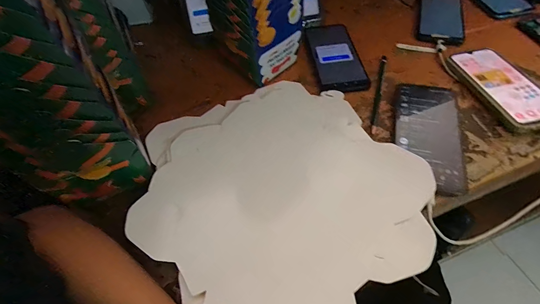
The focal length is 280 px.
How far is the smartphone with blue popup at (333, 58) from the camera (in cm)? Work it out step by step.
Edges: (325, 25), (347, 92)
Actual size parallel to the image plane ≈ 11.7 cm
Size in pixels = √((347 − 325)² + (92 − 25)²) = 71 px
Distance = focal length × actual size / size in pixels = 280 × 11.7 / 71 = 46.1 cm
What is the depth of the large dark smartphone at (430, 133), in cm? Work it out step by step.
Edges: (423, 85), (439, 194)
Actual size parallel to the image plane ≈ 14.2 cm
Size in pixels = √((439 − 423)² + (194 − 85)²) = 110 px
Distance = focal length × actual size / size in pixels = 280 × 14.2 / 110 = 36.1 cm
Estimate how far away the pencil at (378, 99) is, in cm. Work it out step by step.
Edges: (384, 55), (371, 134)
Actual size parallel to the image plane ≈ 11.8 cm
Size in pixels = √((384 − 371)² + (134 − 55)²) = 80 px
Distance = focal length × actual size / size in pixels = 280 × 11.8 / 80 = 41.3 cm
